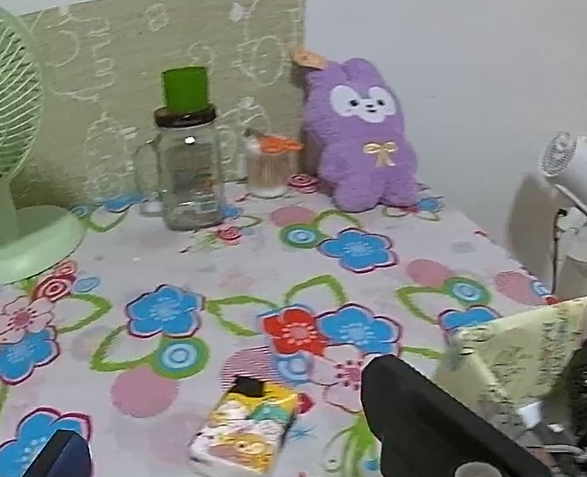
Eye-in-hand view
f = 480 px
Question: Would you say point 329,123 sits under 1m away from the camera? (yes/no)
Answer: yes

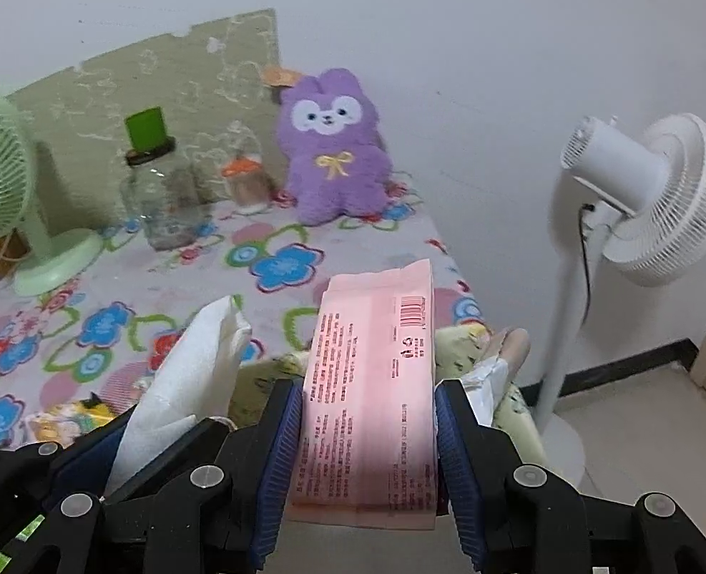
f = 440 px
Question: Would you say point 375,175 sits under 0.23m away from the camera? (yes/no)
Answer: no

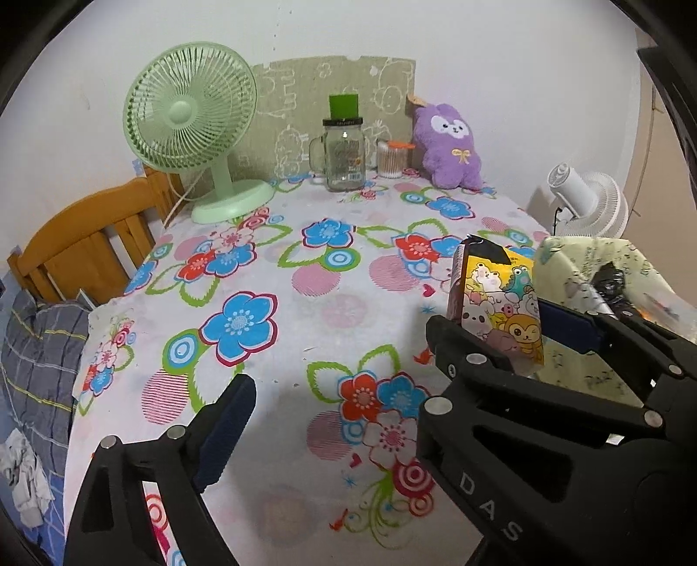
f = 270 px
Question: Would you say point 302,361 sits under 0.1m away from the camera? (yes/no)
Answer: no

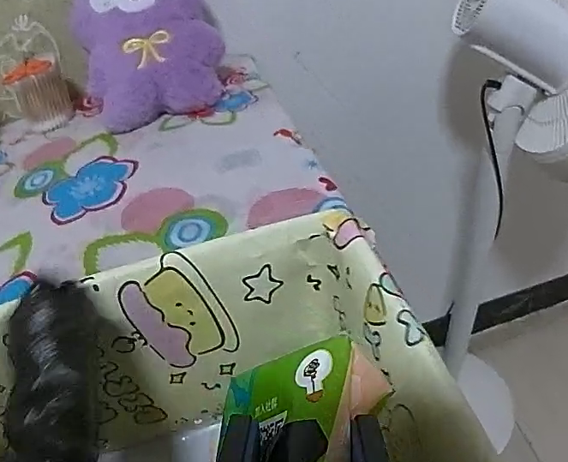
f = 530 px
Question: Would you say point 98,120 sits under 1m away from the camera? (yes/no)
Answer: yes

